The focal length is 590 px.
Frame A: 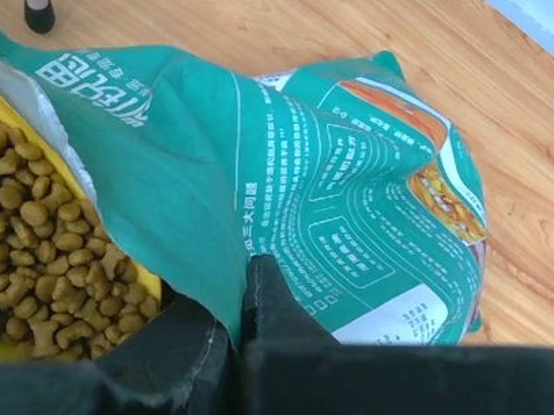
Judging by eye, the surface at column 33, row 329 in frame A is 14.1 cm from the camera.
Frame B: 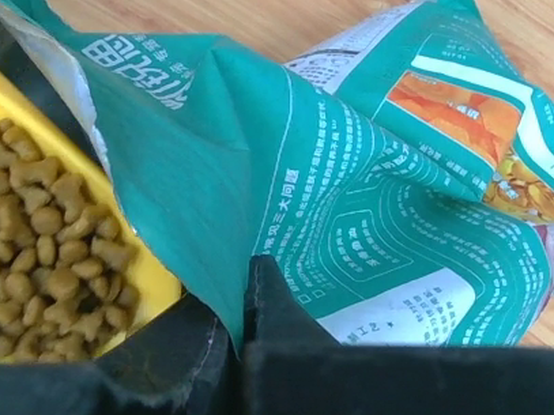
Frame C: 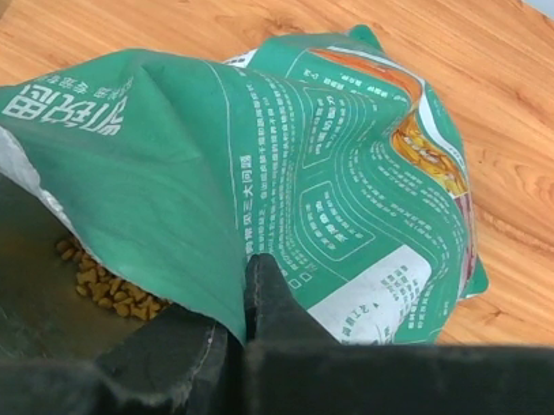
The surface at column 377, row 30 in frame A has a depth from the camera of 49.5 cm.
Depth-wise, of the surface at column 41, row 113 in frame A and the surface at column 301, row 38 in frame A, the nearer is the surface at column 41, row 113 in frame A.
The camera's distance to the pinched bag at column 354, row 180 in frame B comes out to 19.6 cm.
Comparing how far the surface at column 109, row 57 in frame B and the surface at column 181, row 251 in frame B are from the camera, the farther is the surface at column 109, row 57 in frame B.
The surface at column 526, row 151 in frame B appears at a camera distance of 24.9 cm.
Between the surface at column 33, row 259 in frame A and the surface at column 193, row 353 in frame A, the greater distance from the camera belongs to the surface at column 33, row 259 in frame A.
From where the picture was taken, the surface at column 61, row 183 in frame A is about 13.9 cm away.
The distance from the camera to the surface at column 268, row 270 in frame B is 12.9 cm.
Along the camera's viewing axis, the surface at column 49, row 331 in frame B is 13.3 cm out.
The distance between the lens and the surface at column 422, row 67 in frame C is 50.0 cm.
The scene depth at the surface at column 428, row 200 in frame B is 22.1 cm.
